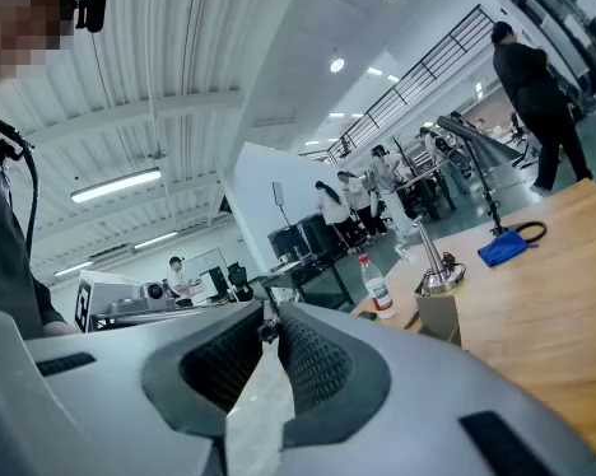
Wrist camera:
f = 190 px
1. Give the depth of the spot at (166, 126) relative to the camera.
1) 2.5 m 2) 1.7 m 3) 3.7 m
2)
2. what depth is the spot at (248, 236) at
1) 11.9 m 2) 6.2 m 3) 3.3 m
3)
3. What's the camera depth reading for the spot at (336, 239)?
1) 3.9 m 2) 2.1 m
1)
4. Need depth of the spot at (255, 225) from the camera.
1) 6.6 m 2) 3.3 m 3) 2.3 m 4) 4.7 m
2)
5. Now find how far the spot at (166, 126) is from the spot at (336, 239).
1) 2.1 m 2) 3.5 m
2)
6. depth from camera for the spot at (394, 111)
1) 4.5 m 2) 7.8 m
1)
